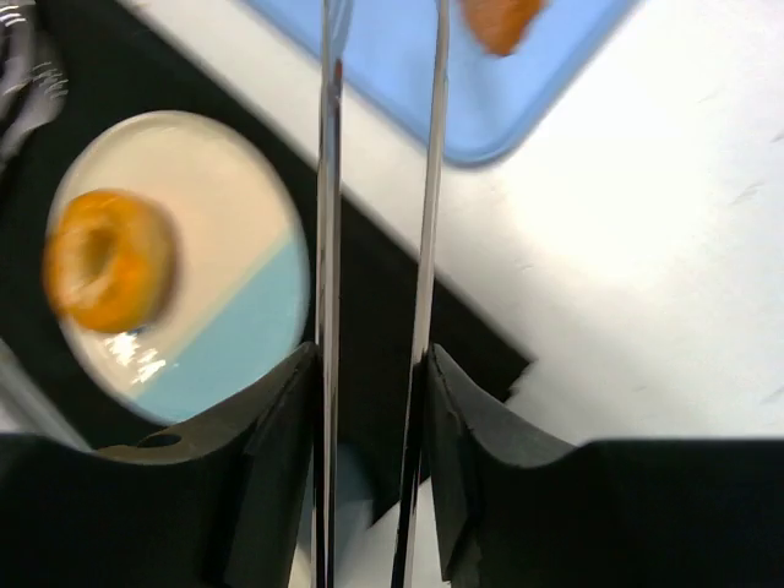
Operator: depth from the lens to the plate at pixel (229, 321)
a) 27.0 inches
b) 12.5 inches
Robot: b
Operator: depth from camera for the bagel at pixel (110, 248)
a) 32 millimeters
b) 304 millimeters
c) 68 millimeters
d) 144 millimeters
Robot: b
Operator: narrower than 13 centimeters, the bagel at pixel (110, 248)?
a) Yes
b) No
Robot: a
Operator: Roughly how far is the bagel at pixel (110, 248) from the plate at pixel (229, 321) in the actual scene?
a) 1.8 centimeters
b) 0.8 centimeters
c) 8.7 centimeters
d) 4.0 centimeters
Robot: c
